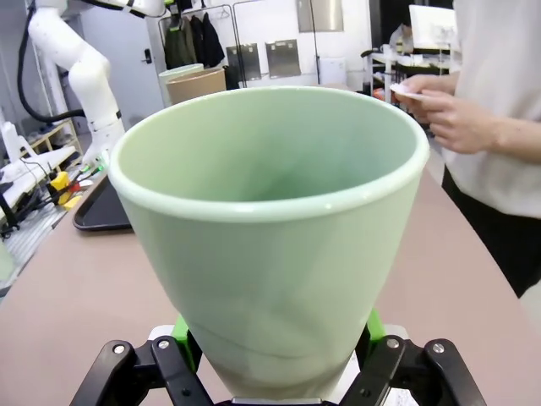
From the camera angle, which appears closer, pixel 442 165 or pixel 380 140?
pixel 380 140

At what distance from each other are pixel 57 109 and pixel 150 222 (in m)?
4.23

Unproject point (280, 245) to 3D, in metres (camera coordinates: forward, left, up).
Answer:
(0.059, -0.002, -0.006)

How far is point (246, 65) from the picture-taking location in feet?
12.58

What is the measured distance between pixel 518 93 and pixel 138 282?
22.46 inches

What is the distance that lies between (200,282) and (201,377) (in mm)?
179

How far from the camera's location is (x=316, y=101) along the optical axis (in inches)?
4.03

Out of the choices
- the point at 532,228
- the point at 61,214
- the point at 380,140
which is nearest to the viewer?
the point at 380,140

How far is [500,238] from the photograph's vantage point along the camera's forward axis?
426 mm

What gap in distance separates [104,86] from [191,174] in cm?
86.2

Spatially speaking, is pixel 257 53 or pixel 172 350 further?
pixel 257 53

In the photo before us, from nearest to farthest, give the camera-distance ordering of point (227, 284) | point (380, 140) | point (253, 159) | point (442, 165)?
point (227, 284)
point (380, 140)
point (253, 159)
point (442, 165)

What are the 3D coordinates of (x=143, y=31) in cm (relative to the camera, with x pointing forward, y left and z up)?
(324.6, 167.3, 237.9)

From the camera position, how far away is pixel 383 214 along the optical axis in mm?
62

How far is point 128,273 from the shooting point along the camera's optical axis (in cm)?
31.2

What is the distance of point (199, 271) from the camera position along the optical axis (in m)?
0.07

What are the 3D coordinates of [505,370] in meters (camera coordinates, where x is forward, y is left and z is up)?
(0.163, -0.181, -0.121)

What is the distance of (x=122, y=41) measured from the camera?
329.4 centimetres

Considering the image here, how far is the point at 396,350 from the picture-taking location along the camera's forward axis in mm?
92

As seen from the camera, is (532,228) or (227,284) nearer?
(227,284)

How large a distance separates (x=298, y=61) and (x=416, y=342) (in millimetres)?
4244

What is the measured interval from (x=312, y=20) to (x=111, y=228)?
4138 mm

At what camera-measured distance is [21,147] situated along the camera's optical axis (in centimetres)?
93.8
